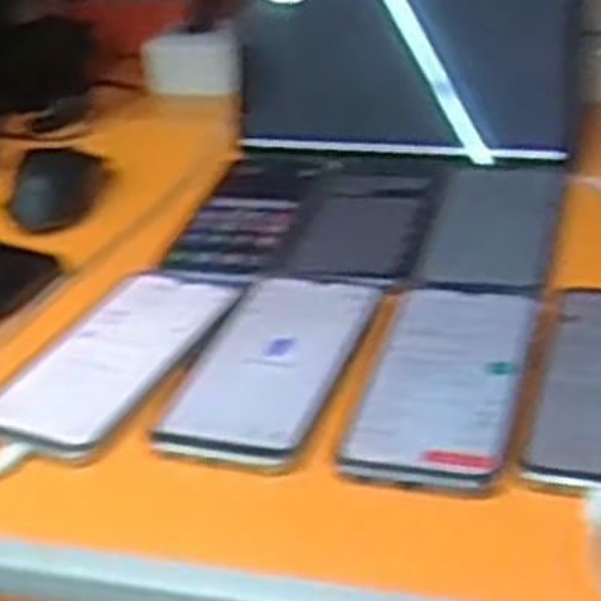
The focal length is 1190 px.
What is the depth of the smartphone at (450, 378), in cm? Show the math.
Edge pixels: (459, 292), (414, 484)
True span across the view ≈ 10.1 cm
Span in pixels = √((459 − 414)² + (484 − 292)²) = 197 px
Depth = focal length × true span / span in pixels = 1190 × 10.1 / 197 = 61.0 cm
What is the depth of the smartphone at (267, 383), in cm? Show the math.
Edge pixels: (152, 445), (381, 292)
True span across the view ≈ 14.8 cm
Span in pixels = √((381 − 152)² + (445 − 292)²) = 275 px
Depth = focal length × true span / span in pixels = 1190 × 14.8 / 275 = 64.0 cm
